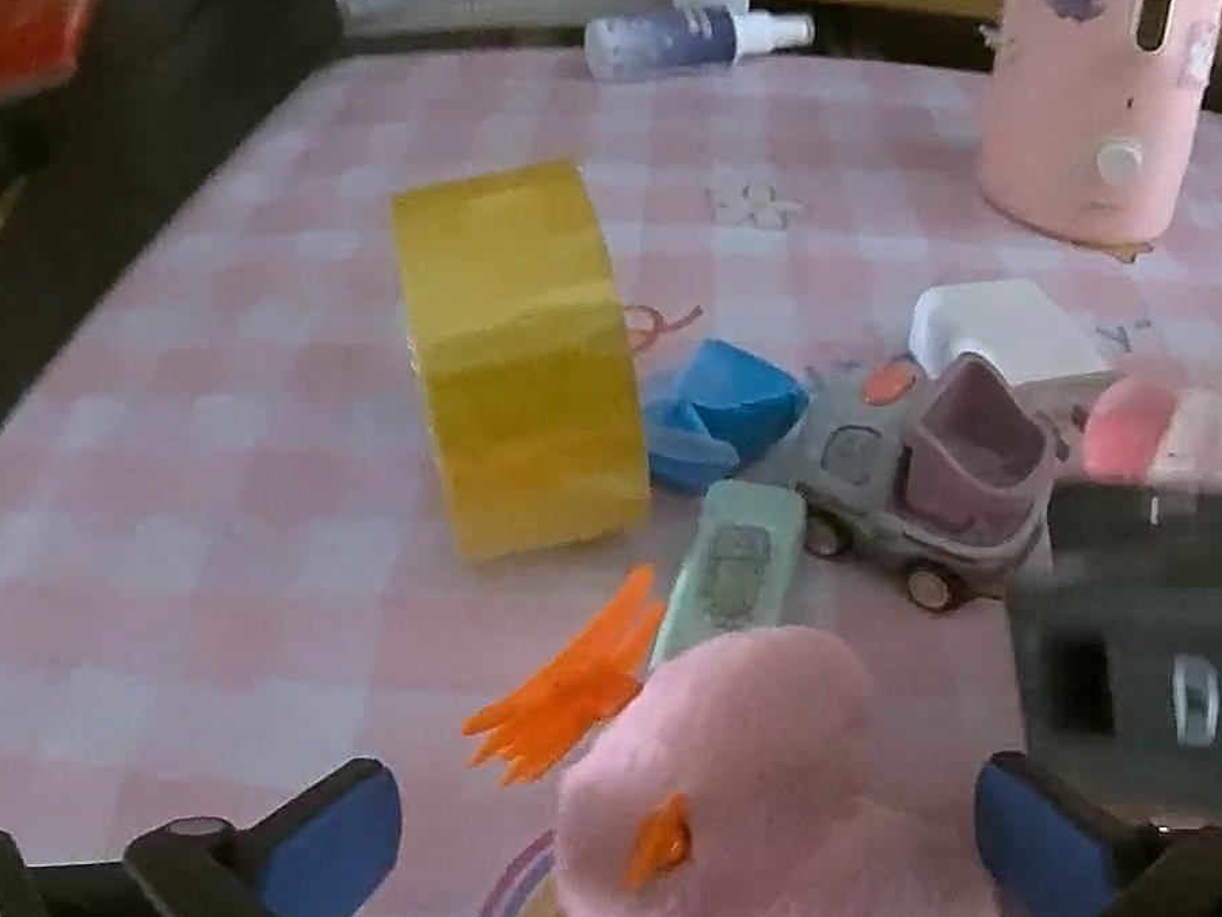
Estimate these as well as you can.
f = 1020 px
Query: For grasp planning, which is the physically smaller object: the tall pink humidifier at 1104,25 or the yellow tape roll at 521,364?
Result: The yellow tape roll
Query: In the camera image, is the spray bottle at 691,38 up or down from the pink plush chick at 772,839?
Result: Up
Query: Is the pink plush chick at 772,839 at a larger or smaller distance from the camera than the spray bottle at 691,38? Say farther or closer.
Result: Closer
Query: On screen, relative to the orange clip at 575,696, is the blue block at 718,411 up or down?
Result: Up
Query: Which way must the spray bottle at 691,38 move to reach the tall pink humidifier at 1104,25, left or right?
Result: Right
